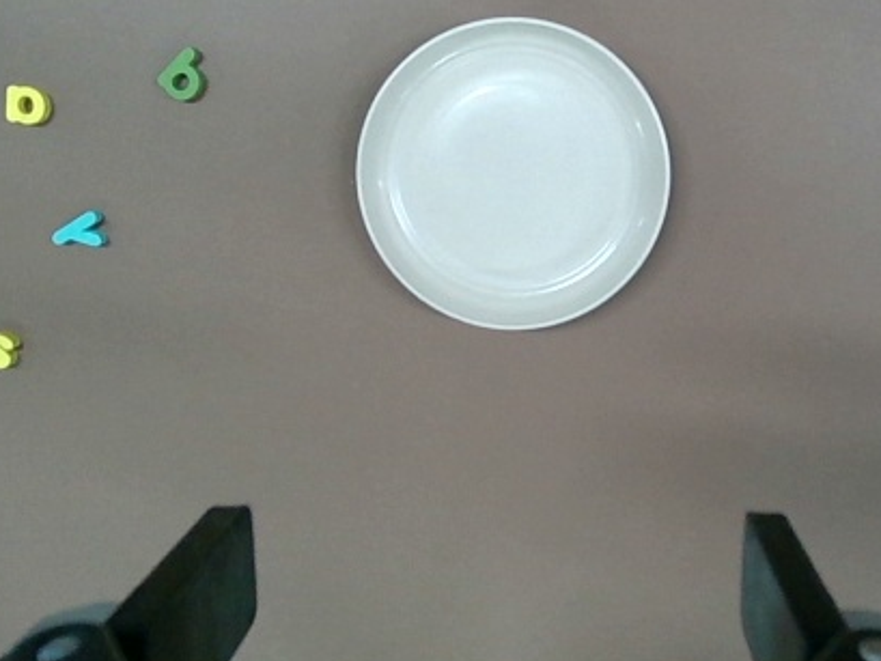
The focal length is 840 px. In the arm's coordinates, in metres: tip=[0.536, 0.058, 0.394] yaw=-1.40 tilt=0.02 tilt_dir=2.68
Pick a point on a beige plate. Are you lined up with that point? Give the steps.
Beige plate: at (513, 171)
Spot straight below the gripper: (547, 236)
Gap right in the image ≈ -0.022 m
Gap up in the image ≈ 0.044 m
Image right, in the arm's axes = (cos(yaw), sin(yaw)) = (cos(-1.40), sin(-1.40)) = (0.170, -0.985)
Image up, in the arm's axes = (-sin(yaw), cos(yaw)) = (0.985, 0.170)
Move = gap right × image right + gap up × image up = -0.022 × (0.170, -0.985) + 0.044 × (0.985, 0.170) = (0.040, 0.029) m
Goal = tip + move = (0.536, 0.058) + (0.040, 0.029) = (0.576, 0.087) m
Length of the move = √(0.040² + 0.029²) = 0.049 m
Lined up (within 0.02 m)? 0.049 ≥ 0.02, so no
